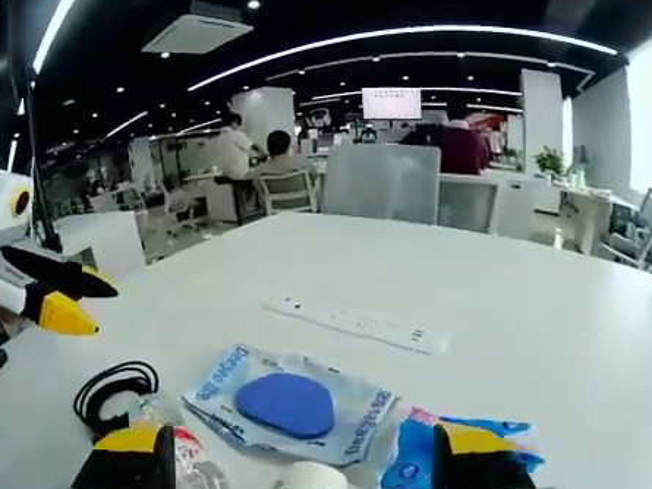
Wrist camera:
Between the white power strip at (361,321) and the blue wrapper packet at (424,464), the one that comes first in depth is the blue wrapper packet.
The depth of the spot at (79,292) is 245 millimetres.
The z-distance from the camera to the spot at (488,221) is 1198 millimetres.
